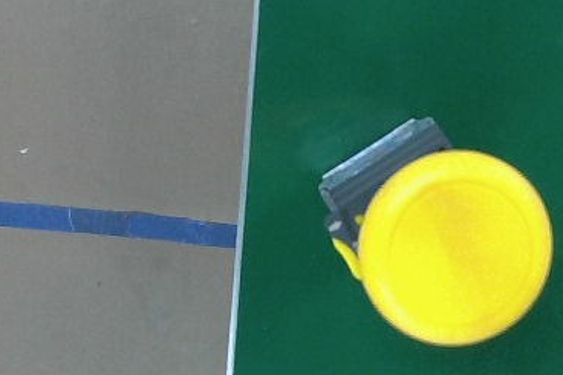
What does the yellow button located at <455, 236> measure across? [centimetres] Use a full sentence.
To grasp the yellow button located at <455, 236>, the gripper must open about 4.3 cm.
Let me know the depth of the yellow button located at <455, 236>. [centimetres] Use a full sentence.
The range from the camera to the yellow button located at <455, 236> is 15.6 cm.
